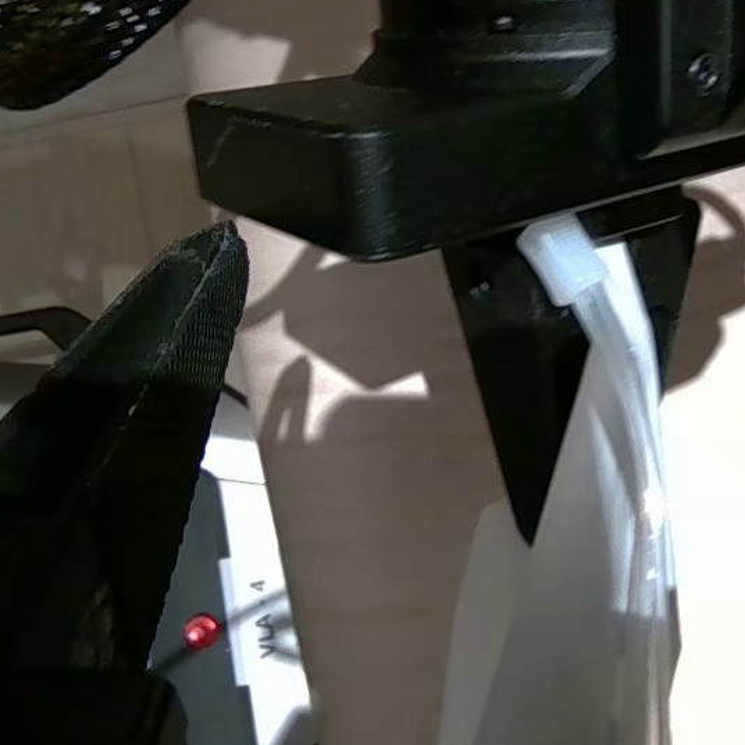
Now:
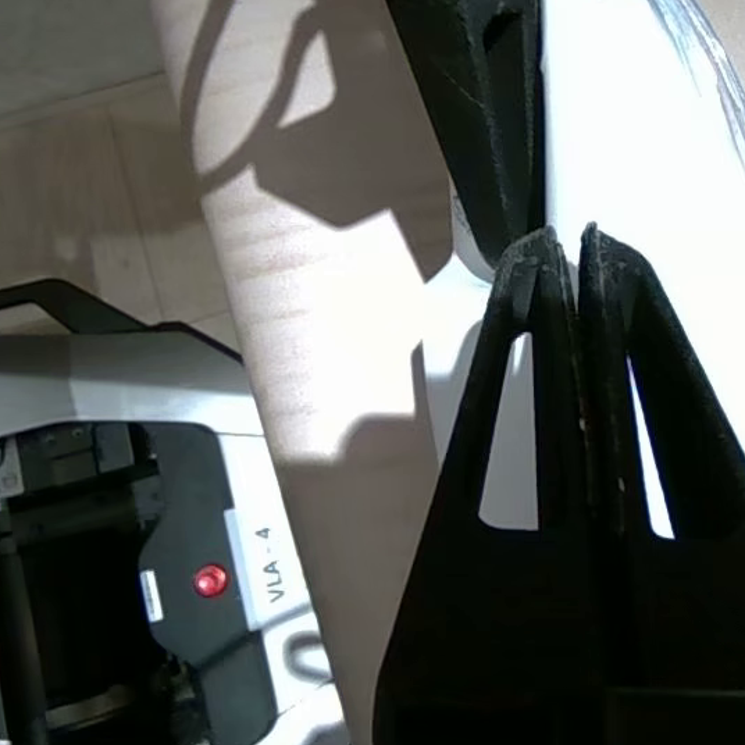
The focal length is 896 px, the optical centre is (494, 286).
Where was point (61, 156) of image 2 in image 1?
[78, 175]
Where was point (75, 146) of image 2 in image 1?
[92, 166]
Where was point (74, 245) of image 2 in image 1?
[84, 266]
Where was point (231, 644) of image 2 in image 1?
[216, 699]
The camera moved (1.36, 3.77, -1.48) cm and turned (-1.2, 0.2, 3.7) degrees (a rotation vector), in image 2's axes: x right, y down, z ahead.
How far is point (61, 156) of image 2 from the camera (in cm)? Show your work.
Same point in image 1: (78, 175)
Lens distortion: small
Corrected for the turn = (78, 175) rotated by (1.2, -0.2, -3.7) degrees = (66, 183)
Disparity in y = 183 - 156 = 27 px
Pixels from centre = 183 - 286 = -103 px
Depth = (focal length × move down - pixels from centre × move ahead) / disparity = (896 × 3.77 - (-103) × (-1.48)) / 27 = (3377.92 - 152.44) / 27 = 3225.48 / 27 = 119.5 cm
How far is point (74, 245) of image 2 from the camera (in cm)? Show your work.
Same point in image 1: (84, 266)
Lens distortion: small
Corrected for the turn = (84, 266) rotated by (1.2, -0.2, -3.7) degrees = (79, 274)
Disparity in y = 274 - 245 = 29 px
Pixels from centre = 274 - 286 = -12 px
Depth = (focal length × move down - pixels from centre × move ahead) / disparity = (896 × 3.77 - (-12) × (-1.48)) / 29 = (3377.92 - 17.76) / 29 = 3360.16 / 29 = 115.9 cm
